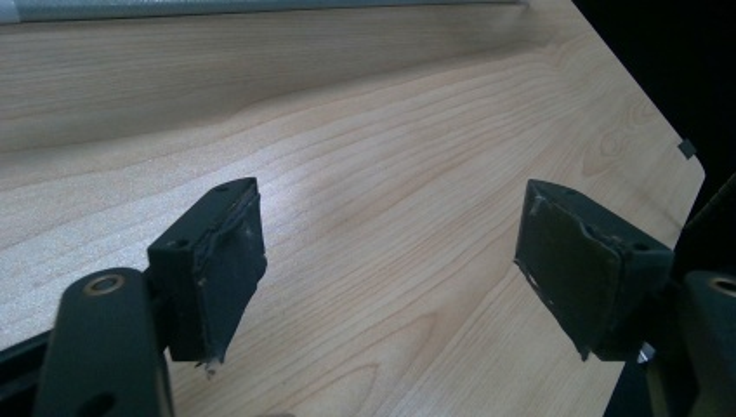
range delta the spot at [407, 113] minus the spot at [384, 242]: 50 mm.
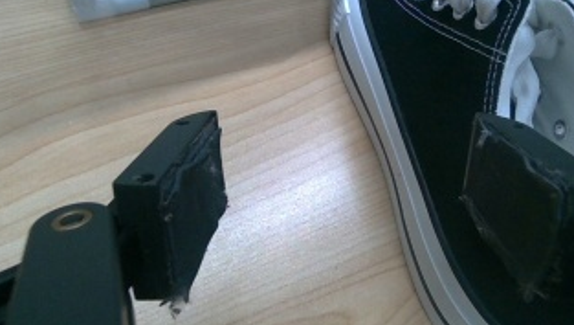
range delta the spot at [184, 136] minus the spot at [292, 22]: -133 mm.
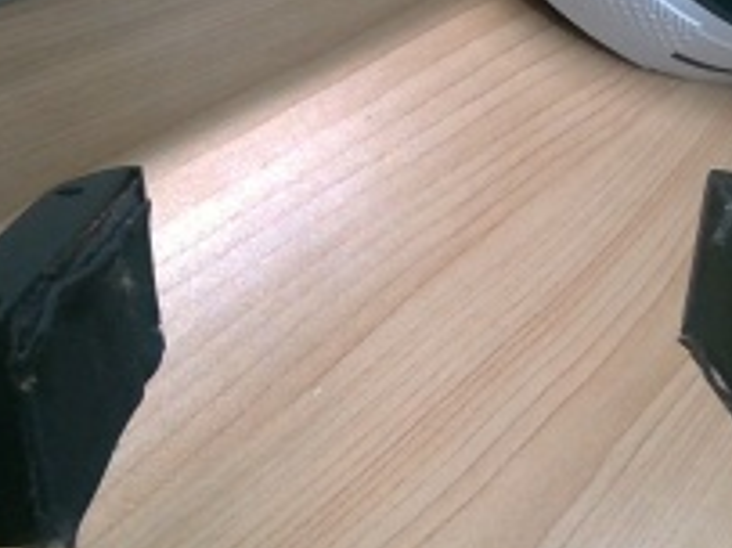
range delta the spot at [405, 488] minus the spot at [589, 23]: -88 mm.
